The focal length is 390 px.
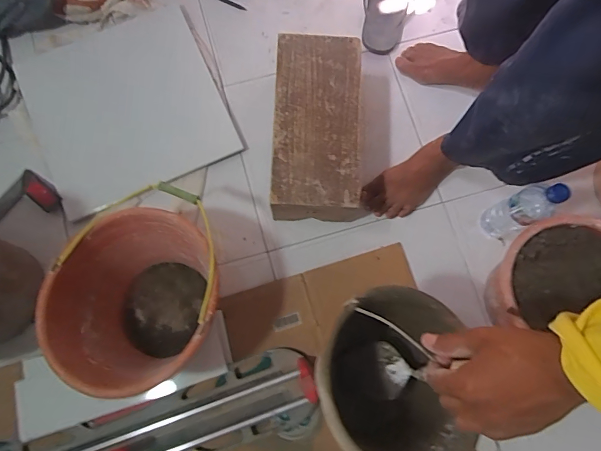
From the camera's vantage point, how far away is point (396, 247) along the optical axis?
0.85m

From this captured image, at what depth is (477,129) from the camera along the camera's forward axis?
666 millimetres

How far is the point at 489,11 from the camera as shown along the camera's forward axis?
67.5 centimetres

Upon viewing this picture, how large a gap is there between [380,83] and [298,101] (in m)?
0.29

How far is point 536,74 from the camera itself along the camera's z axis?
48.0 cm

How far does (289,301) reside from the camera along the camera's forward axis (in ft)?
2.68

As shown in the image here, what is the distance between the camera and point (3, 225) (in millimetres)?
829

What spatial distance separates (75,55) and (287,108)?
561 mm

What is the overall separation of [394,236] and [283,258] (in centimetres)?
24.7

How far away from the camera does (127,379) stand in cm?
58.6

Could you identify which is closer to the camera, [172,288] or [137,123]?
[172,288]

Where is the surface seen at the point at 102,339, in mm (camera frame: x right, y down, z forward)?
(-359, 207, 711)

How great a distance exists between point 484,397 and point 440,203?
592mm

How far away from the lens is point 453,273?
0.84 meters

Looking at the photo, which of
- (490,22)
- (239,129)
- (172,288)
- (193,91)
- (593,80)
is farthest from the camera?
(193,91)

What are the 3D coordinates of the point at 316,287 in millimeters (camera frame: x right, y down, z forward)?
(33, 130, 826)

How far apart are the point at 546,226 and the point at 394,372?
357 millimetres

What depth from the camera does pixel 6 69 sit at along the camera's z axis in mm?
899

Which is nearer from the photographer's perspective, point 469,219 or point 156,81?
point 469,219

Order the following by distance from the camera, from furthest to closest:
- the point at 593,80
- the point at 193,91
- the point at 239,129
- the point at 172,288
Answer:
the point at 193,91 > the point at 239,129 > the point at 172,288 > the point at 593,80

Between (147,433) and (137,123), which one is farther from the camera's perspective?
(137,123)

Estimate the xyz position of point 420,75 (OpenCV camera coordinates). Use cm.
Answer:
(27.9, -34.9, 91.2)

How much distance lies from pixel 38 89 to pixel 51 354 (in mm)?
642
